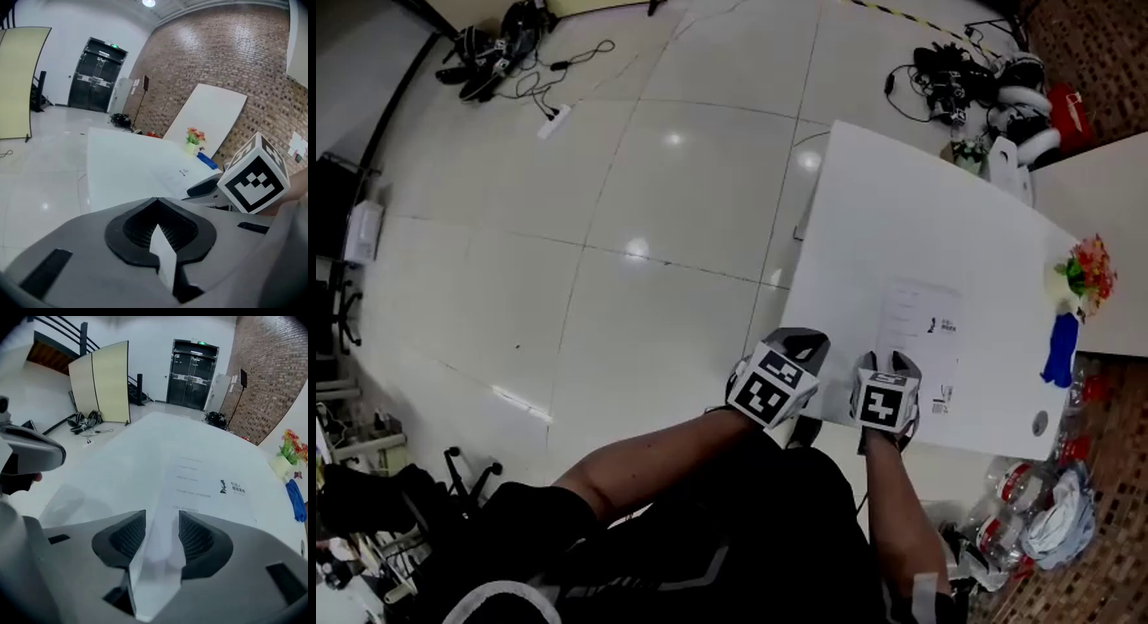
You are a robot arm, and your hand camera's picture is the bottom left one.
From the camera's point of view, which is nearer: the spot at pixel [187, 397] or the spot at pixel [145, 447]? The spot at pixel [145, 447]
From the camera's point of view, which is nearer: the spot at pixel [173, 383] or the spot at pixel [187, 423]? The spot at pixel [187, 423]
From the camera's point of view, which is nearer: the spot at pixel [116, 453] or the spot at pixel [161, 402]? The spot at pixel [116, 453]
